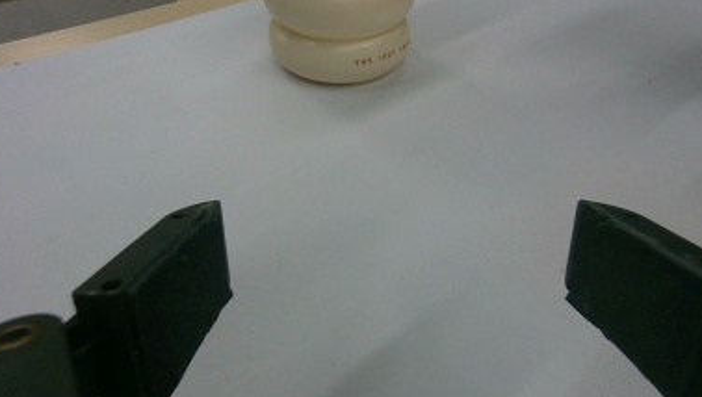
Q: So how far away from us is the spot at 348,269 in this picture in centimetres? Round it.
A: 18
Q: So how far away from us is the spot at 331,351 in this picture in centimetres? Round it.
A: 16
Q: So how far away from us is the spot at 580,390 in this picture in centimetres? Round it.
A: 15
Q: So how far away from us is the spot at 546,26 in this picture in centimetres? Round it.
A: 35
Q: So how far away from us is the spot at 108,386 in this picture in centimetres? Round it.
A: 6
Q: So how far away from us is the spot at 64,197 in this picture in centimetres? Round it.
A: 21
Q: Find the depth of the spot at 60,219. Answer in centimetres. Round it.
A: 20
